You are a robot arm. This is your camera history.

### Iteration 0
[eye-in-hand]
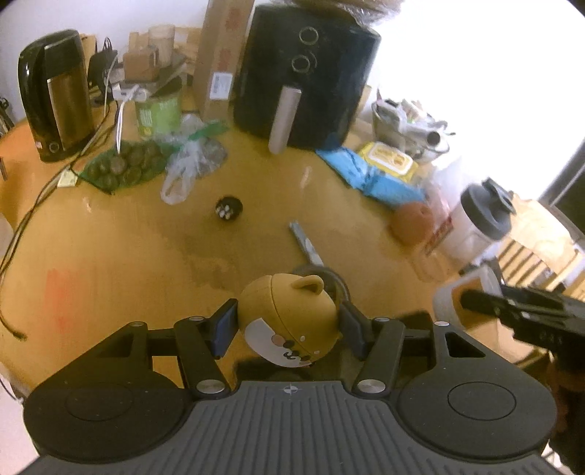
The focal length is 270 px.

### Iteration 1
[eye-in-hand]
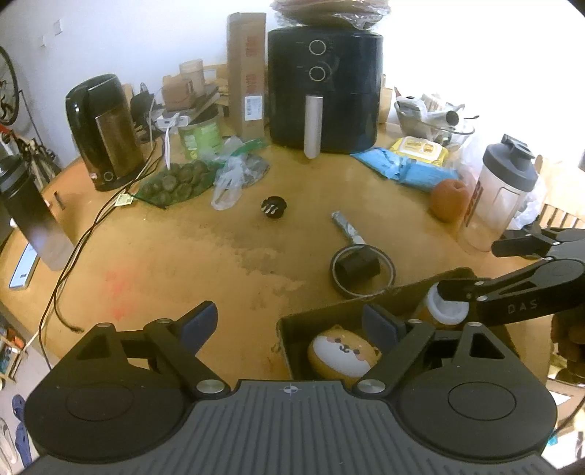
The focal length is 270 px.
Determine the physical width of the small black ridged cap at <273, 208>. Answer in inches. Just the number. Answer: 1.6
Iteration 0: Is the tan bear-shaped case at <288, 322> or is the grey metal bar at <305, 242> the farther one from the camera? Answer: grey metal bar
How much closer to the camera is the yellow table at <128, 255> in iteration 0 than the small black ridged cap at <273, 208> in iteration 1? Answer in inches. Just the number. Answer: 4.1
